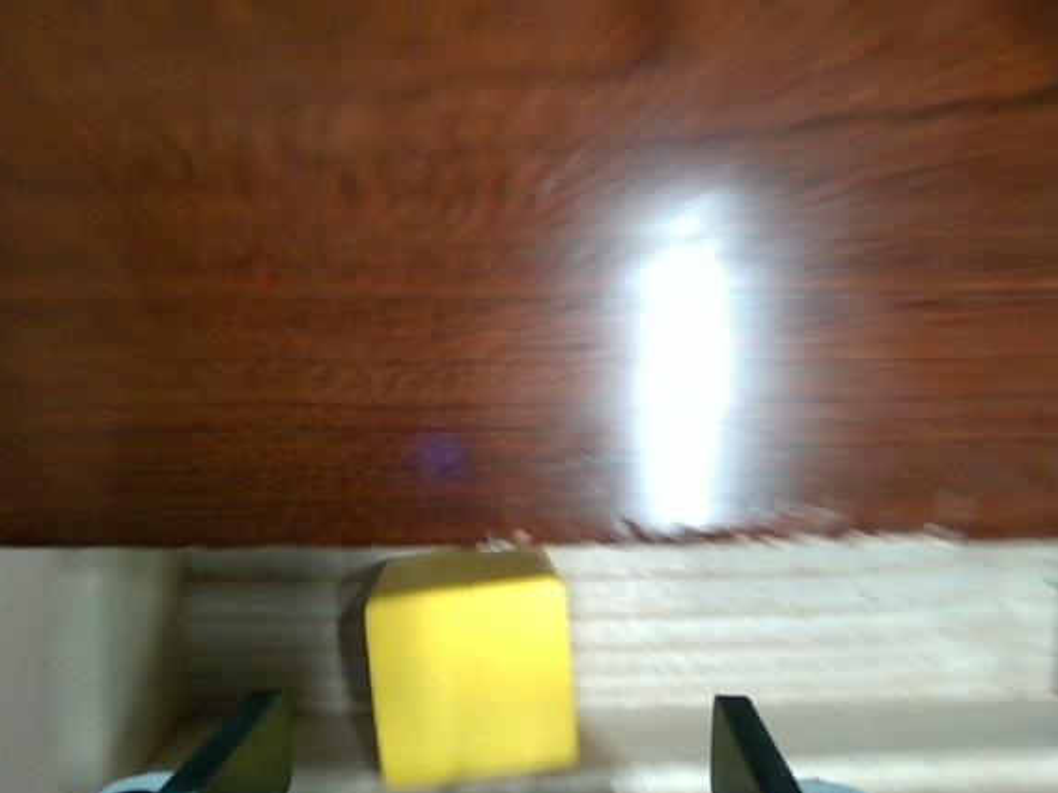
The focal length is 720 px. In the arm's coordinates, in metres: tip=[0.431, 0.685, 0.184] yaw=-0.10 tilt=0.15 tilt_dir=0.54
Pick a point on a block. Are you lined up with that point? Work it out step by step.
Block: pixel (471, 665)
Spot straight below the gripper: (501, 680)
Error right in the picture: about -0.007 m
Error up in the picture: about 0.004 m
Picture right, in the arm's axes = (cos(yaw), sin(yaw)) = (cos(-0.10), sin(-0.10)) = (0.995, -0.100)
Picture up, in the arm's axes = (-sin(yaw), cos(yaw)) = (0.100, 0.995)
Move = error right * picture right + error up * picture up = -0.007 * (0.995, -0.100) + 0.004 * (0.100, 0.995) = (-0.007, 0.005) m
Target = tip + move = (0.431, 0.685) + (-0.007, 0.005) = (0.424, 0.690) m
Length of the move = sqrt((-0.007)^2 + 0.005^2) = 0.009 m
Lined up (within 0.02 m)? 0.009 < 0.02, so yes
